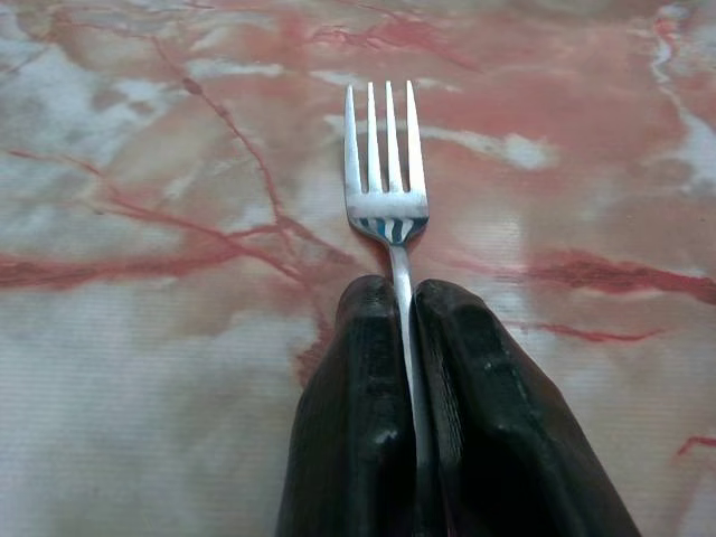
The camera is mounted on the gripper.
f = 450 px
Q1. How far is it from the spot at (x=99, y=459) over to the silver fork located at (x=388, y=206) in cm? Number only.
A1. 9.0

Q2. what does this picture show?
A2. a shiny metal fork sits between two black gripper fingers, over a pink and white marbled surface with red veins.

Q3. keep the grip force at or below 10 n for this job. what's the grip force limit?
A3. 10 n

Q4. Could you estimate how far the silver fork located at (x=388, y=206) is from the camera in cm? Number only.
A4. 12.8

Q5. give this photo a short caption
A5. fork between black gripper fingers

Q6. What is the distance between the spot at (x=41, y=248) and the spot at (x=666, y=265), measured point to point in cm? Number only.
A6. 16.5

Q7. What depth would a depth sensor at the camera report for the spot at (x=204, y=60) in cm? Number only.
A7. 18.2

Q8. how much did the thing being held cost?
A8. can't tell from the photo

